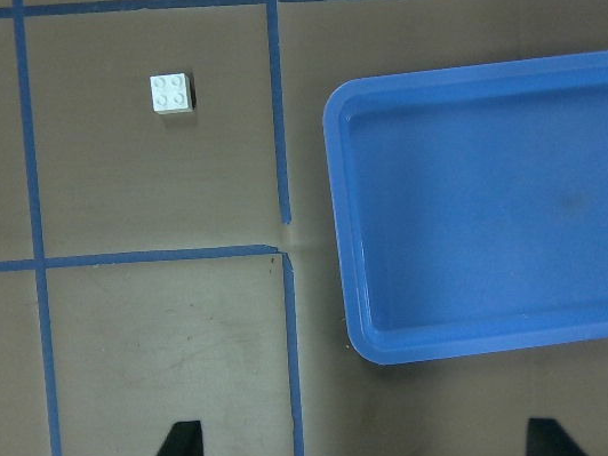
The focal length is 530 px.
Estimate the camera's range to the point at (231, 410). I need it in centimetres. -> Maybe 53.1 centimetres.
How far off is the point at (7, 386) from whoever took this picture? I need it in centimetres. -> Looks like 53.5 centimetres.
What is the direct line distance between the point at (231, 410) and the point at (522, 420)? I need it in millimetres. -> Roughly 294 millimetres in a straight line.
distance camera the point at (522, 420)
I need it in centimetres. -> That's 52.4 centimetres.
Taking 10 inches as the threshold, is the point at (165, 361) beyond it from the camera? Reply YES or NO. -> YES
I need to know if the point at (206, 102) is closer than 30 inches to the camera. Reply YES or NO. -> YES
